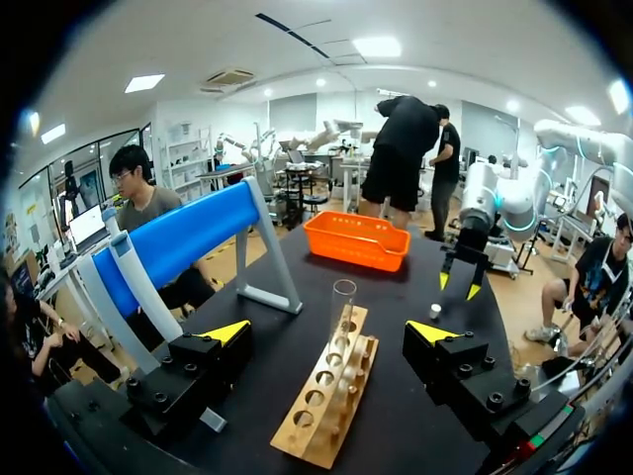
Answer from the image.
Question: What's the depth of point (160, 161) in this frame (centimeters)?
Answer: Around 314.7 cm.

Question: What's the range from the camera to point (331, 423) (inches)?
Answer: Looks like 7.9 in.

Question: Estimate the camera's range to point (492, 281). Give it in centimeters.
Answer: 160.0 cm.

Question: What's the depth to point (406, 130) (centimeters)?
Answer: Point (406, 130) sits about 108.6 cm away.

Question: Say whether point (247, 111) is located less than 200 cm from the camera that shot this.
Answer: no

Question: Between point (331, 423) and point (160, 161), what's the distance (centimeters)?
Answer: roughly 502.6 cm

